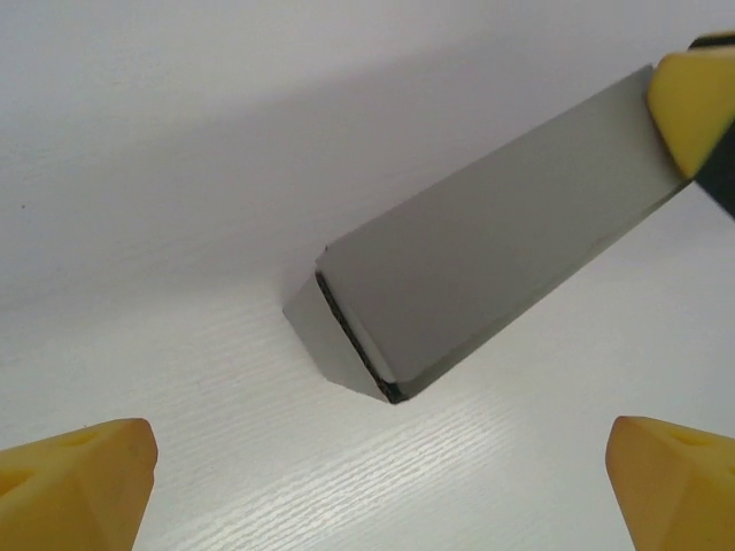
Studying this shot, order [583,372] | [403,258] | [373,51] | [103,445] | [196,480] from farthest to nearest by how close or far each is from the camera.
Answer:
[583,372] > [373,51] > [196,480] > [403,258] > [103,445]

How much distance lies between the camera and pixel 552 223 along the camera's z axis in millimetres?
124

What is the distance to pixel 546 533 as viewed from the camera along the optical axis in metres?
0.248

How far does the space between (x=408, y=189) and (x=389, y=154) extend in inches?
0.82

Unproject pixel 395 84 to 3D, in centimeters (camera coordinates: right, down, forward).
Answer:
(1.7, -10.2, 24.0)

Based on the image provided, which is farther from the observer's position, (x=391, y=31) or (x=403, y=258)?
(x=391, y=31)

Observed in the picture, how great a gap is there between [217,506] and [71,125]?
17.6 centimetres

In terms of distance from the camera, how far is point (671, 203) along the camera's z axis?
0.297 m

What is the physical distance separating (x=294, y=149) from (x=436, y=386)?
140 mm

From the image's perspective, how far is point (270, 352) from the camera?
209 mm

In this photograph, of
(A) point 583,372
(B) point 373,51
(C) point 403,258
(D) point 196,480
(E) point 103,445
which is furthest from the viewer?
(A) point 583,372

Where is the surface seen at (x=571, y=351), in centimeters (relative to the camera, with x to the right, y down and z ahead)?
(12.1, 4.5, 26.3)

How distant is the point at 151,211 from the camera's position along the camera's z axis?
0.197m

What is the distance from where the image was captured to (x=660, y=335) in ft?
0.937

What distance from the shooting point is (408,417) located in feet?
0.748

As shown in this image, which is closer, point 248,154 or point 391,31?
point 248,154

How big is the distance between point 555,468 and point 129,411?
0.224 meters

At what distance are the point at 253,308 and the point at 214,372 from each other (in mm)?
33

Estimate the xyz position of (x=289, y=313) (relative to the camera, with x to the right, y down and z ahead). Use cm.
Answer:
(-3.4, 1.8, 20.7)

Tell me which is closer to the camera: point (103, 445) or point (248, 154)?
point (103, 445)

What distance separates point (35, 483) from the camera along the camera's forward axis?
67 millimetres

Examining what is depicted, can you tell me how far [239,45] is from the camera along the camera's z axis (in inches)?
8.45

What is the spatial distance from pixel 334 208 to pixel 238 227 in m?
0.048
